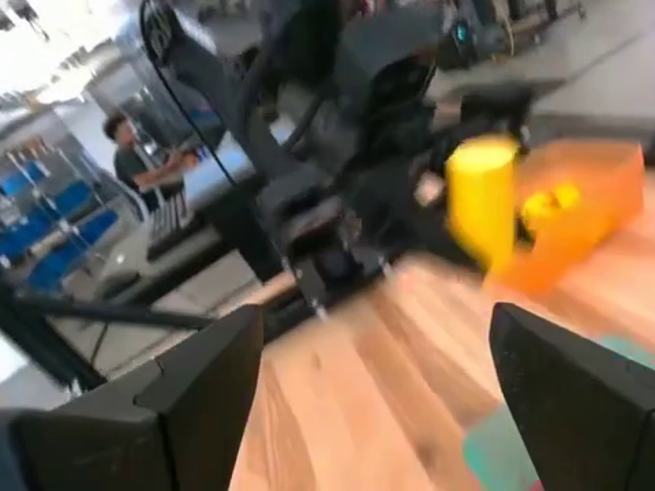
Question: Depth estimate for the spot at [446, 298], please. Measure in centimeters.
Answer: 50.6

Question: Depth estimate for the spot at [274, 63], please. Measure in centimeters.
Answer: 29.8

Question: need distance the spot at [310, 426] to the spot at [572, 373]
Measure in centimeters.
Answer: 41.8

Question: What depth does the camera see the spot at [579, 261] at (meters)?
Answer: 0.445

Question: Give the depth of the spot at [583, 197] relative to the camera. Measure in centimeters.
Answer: 41.9

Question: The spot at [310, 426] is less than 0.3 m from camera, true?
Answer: No.

